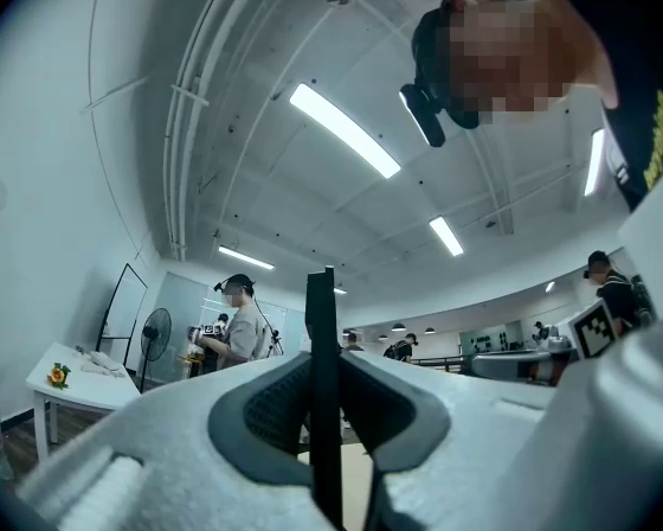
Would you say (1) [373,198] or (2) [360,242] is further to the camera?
(2) [360,242]

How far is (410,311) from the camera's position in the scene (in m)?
4.393

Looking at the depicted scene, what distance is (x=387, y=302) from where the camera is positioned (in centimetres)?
498.5

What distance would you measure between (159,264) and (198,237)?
118.6 centimetres

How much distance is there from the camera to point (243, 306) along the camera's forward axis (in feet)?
3.961

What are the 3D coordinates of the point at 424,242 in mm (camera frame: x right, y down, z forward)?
(2289, -571, 4129)

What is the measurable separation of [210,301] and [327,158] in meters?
3.987

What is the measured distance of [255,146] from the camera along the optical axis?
228.7 centimetres

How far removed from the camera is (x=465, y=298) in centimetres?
345.3

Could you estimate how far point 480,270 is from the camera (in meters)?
3.371

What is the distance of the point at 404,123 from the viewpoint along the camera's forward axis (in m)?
1.853

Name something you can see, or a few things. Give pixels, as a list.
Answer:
- handset (323,324)

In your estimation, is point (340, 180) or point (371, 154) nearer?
point (371, 154)

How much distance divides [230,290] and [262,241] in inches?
119.44

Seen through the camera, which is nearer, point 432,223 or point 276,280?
point 432,223

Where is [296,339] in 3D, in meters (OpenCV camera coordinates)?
(-1.002, 2.146, 4.884)

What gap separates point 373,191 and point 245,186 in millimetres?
2313

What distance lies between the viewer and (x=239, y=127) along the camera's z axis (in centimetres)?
199.3
